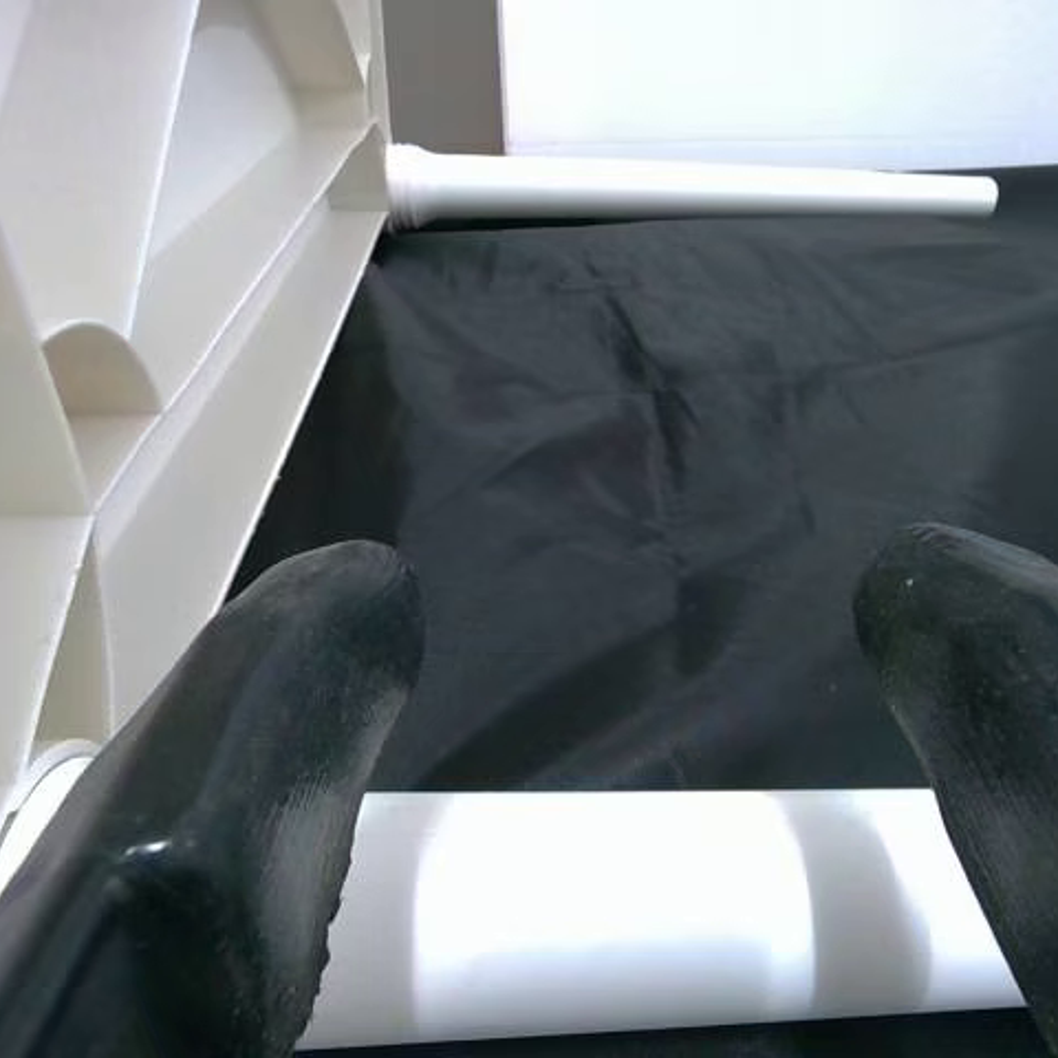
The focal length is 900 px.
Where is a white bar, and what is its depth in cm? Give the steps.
Location: (430, 186)
Edge pixels: (389, 186), (995, 186)
Size in the image = 995 − 389 = 606 px
Physical size ≈ 35.7 cm
Depth = focal length × physical size ÷ size in the image = 900 × 35.7 ÷ 606 = 53.0 cm
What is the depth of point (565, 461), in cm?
30.1
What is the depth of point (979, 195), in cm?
52.8
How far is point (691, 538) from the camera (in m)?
0.262
